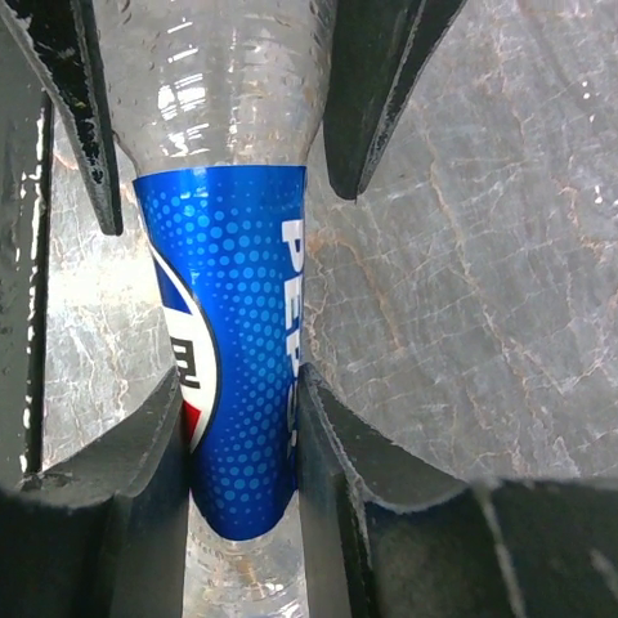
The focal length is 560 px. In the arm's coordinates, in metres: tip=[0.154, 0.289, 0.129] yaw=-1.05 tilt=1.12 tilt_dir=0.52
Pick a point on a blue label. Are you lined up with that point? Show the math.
Blue label: pixel (220, 211)
Going straight down, the gripper lands at: (245, 373)
Offset right in the picture ≈ -0.004 m
Offset up in the picture ≈ 0.024 m
Picture right, in the arm's axes = (cos(yaw), sin(yaw)) = (cos(-1.05), sin(-1.05)) = (0.498, -0.867)
Picture up, in the arm's axes = (-sin(yaw), cos(yaw)) = (0.867, 0.498)
Move = offset right × picture right + offset up × picture up = -0.004 × (0.498, -0.867) + 0.024 × (0.867, 0.498) = (0.019, 0.015) m
New position = tip + move = (0.154, 0.289) + (0.019, 0.015) = (0.173, 0.304) m
Length of the move = √(0.019² + 0.015²) = 0.024 m
Lined up (within 0.02 m)? 0.024 ≥ 0.02, so no
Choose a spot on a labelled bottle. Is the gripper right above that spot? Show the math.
Labelled bottle: pixel (218, 63)
Going straight down, the gripper lands at: (245, 373)
Offset right in the picture ≈ -0.005 m
Offset up in the picture ≈ 0.049 m
Picture right, in the arm's axes = (cos(yaw), sin(yaw)) = (cos(-1.05), sin(-1.05)) = (0.498, -0.867)
Picture up, in the arm's axes = (-sin(yaw), cos(yaw)) = (0.867, 0.498)
Move = offset right × picture right + offset up × picture up = -0.005 × (0.498, -0.867) + 0.049 × (0.867, 0.498) = (0.040, 0.029) m
New position = tip + move = (0.154, 0.289) + (0.040, 0.029) = (0.194, 0.318) m
Length of the move = √(0.040² + 0.029²) = 0.049 m
Lined up (within 0.02 m)? 0.049 ≥ 0.02, so no
